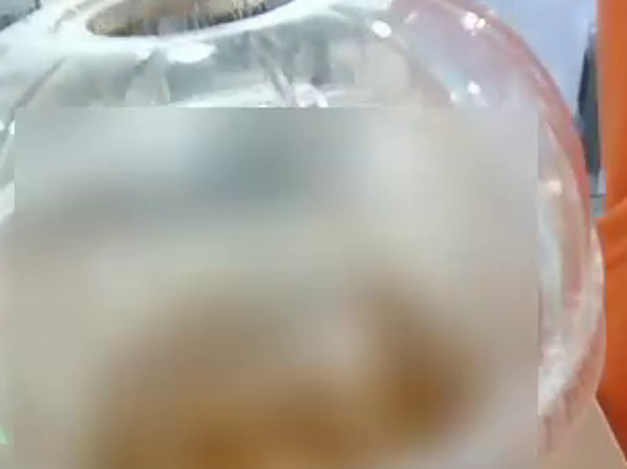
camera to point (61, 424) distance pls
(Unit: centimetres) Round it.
Around 8 centimetres.

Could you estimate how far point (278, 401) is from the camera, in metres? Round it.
Around 0.08 metres.

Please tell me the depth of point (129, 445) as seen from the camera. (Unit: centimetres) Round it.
Around 8 centimetres.

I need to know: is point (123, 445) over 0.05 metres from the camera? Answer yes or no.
Yes.

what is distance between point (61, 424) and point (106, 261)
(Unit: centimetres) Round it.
Around 2 centimetres.

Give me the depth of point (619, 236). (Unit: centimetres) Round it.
Around 32 centimetres.

